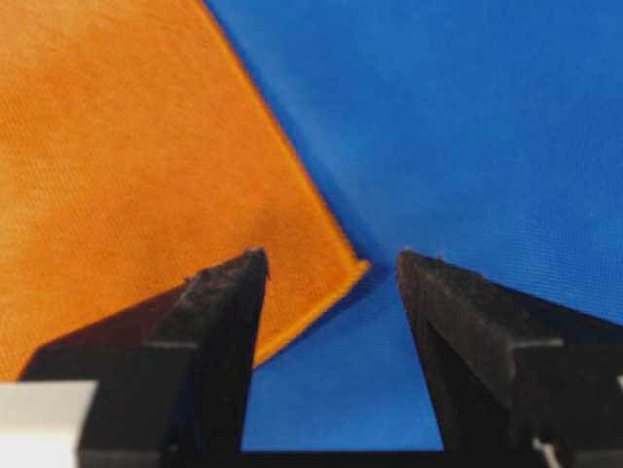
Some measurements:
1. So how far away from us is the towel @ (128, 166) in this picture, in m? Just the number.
0.232
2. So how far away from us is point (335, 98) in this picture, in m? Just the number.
0.238
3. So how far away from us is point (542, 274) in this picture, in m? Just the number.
0.215
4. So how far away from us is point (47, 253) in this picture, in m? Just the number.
0.222
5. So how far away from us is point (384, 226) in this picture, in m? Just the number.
0.224
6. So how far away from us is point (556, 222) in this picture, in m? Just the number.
0.218
